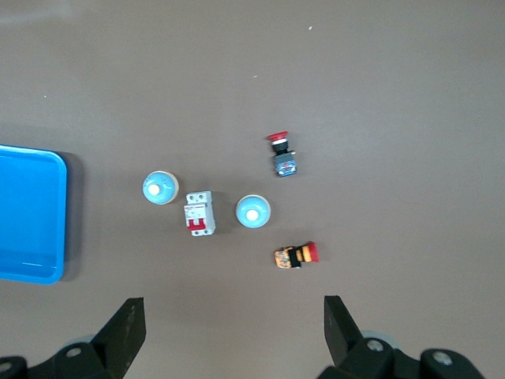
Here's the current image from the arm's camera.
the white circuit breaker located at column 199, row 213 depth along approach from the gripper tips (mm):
364
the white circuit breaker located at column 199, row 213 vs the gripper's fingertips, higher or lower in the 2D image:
higher
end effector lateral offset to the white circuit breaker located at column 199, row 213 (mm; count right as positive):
-81
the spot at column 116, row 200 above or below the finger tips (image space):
above
